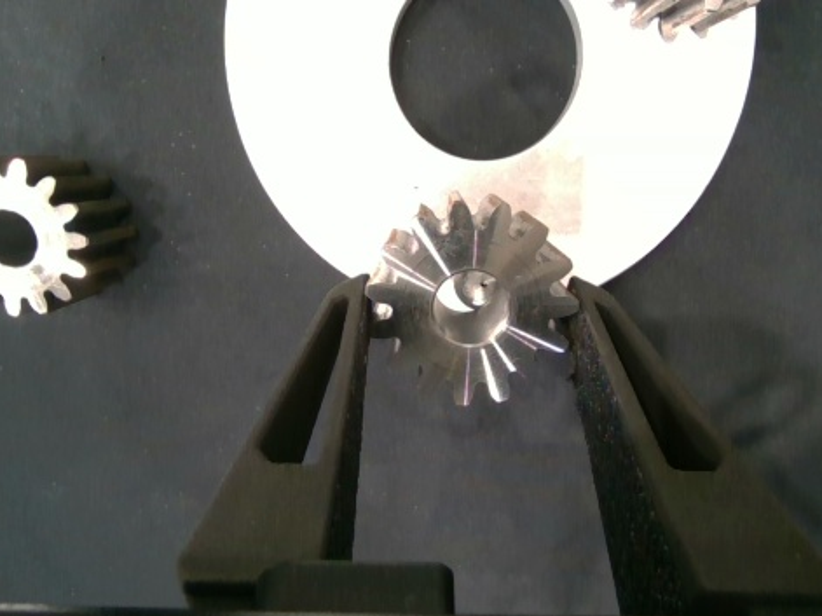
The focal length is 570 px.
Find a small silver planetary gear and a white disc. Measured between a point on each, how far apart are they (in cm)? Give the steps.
Small silver planetary gear: at (37, 227), depth ≈ 14.5 cm
White disc: at (611, 180), depth ≈ 15.7 cm
Difference across the image ≈ 15.3 cm
Depth difference = 15.7 − 14.5 = 1.2 cm
Straight-line distance = √(difference across the image² + depth difference²) = √(15.3² + 1.2²) = 15.3 cm
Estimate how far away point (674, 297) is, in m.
0.17
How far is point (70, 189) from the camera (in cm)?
15.0
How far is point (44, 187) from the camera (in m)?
0.14
